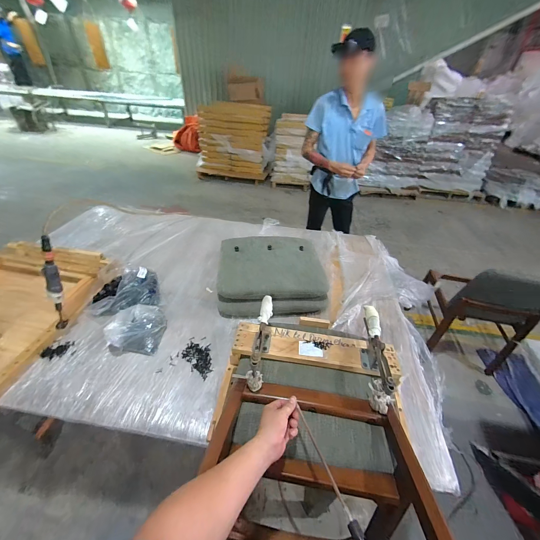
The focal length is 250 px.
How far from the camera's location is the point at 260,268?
3.501 ft

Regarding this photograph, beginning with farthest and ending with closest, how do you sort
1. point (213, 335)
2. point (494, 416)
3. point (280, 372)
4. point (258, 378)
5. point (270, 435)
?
point (494, 416) → point (213, 335) → point (280, 372) → point (258, 378) → point (270, 435)

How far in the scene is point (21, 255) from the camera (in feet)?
3.734

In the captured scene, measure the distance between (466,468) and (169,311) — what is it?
157.5 cm

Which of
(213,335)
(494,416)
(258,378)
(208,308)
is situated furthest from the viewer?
(494,416)

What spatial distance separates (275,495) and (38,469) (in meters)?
1.092

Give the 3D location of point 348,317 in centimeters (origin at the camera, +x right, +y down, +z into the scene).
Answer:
(30.6, 18.6, 98.2)

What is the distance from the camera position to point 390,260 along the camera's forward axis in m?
1.333

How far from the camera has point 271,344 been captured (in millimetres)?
772

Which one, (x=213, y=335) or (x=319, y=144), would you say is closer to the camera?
(x=213, y=335)

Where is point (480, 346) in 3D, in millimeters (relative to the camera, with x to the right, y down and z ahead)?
(1461, 531, 1754)

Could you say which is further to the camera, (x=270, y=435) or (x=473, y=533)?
(x=473, y=533)

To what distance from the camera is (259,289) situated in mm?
1016

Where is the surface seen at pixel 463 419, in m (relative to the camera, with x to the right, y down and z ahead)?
(1.061, 0.816, 1.385)

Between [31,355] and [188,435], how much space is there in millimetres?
572

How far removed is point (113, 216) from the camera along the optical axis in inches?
61.06

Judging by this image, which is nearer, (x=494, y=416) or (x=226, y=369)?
(x=226, y=369)

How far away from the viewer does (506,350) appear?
1.623 metres

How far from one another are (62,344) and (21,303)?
1.400 ft

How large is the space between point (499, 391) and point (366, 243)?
1.169 metres

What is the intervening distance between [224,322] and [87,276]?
587 millimetres

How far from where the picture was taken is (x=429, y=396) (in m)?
0.786

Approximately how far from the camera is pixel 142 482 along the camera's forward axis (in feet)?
3.939
